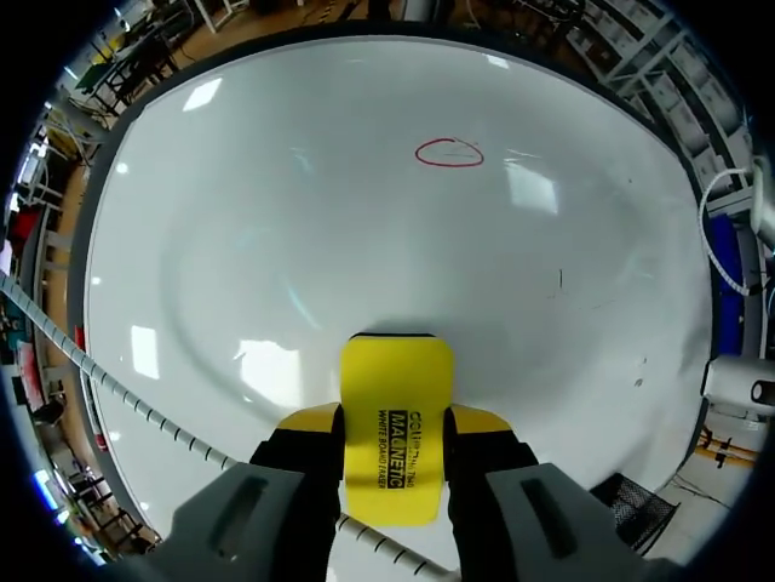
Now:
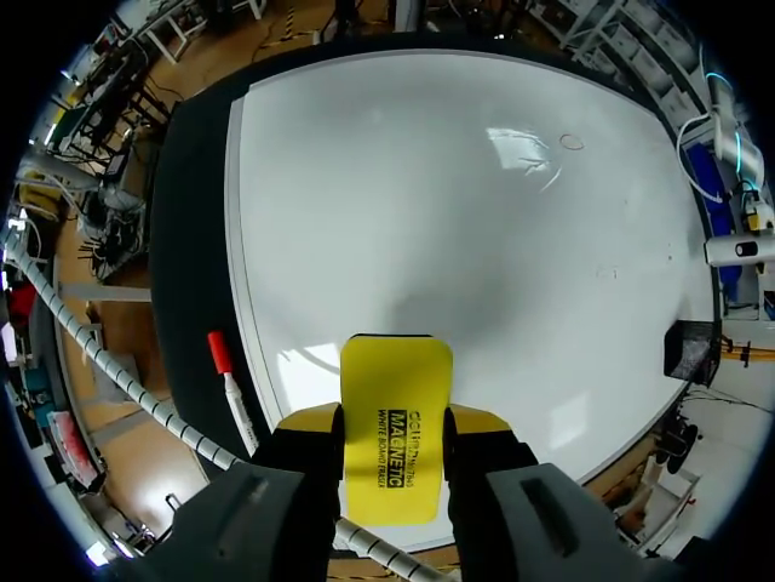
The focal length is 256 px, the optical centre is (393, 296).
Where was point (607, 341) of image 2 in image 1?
hidden
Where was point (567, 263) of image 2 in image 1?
[313, 384]
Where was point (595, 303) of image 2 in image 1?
hidden
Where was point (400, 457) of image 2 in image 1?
moved
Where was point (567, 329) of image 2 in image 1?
hidden
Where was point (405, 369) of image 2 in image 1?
moved
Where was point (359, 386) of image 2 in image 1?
moved
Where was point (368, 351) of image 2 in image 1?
moved
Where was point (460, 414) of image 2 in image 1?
on the gripper
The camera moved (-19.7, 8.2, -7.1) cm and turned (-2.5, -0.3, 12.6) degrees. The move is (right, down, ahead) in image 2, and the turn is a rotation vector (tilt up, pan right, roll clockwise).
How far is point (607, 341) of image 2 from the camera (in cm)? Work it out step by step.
In image 1: hidden, so can't triangulate
Estimated depth ≈ 20.1 cm
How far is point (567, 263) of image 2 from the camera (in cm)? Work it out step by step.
In image 1: (313, 384)
Lens distortion: too large to triangulate
Estimated depth ≈ 20.1 cm
